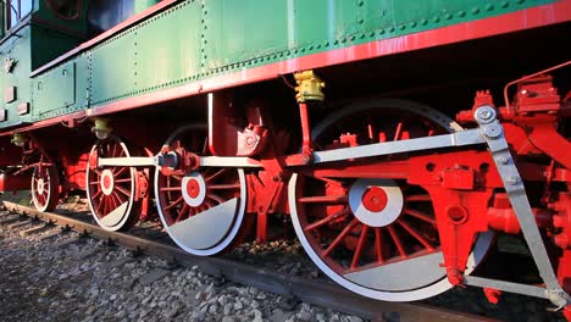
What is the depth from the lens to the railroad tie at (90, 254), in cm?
410.9
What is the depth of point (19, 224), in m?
5.871
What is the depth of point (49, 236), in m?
5.008
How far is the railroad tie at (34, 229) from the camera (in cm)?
537.1
